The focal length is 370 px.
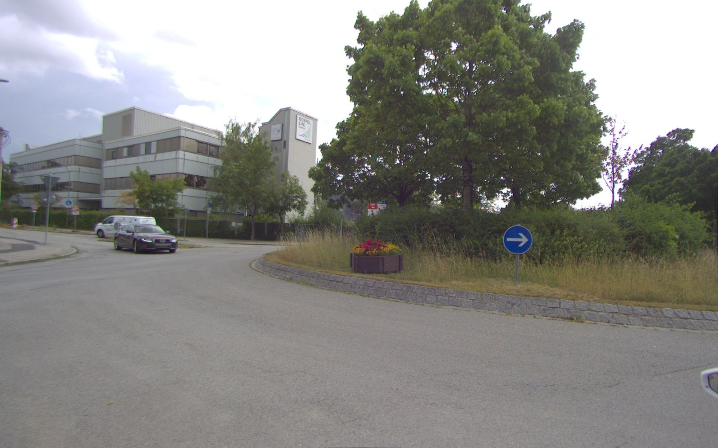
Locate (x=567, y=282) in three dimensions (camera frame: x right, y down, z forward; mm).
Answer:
(4191, 1087, 7499)

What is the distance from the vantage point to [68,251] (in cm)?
1531

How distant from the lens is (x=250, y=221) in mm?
34348

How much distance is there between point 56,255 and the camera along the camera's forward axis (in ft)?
44.0

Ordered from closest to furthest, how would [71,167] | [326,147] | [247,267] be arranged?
1. [247,267]
2. [326,147]
3. [71,167]

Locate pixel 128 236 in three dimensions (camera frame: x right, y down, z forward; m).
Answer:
(-11.15, 0.44, 17.63)

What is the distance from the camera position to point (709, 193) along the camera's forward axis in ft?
93.6

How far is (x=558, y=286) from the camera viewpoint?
7.32 metres

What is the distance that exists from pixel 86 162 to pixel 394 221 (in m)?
72.7

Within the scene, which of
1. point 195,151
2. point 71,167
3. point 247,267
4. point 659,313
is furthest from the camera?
point 71,167

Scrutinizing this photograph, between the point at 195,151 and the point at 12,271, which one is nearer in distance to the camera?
the point at 12,271

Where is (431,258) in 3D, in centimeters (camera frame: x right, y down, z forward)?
(177, 77, 930)

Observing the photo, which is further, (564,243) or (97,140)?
(97,140)

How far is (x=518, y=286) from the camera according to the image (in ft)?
24.5

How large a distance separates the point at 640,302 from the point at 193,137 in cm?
5009

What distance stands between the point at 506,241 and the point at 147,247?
17638mm

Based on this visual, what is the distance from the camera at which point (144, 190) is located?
36.1 meters

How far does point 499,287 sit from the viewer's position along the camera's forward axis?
6951 mm

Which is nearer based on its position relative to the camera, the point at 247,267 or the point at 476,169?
the point at 476,169

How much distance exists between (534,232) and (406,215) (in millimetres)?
4009

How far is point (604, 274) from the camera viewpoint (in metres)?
8.08

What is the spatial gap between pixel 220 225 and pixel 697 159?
4047 centimetres

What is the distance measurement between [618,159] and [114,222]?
31.3 metres
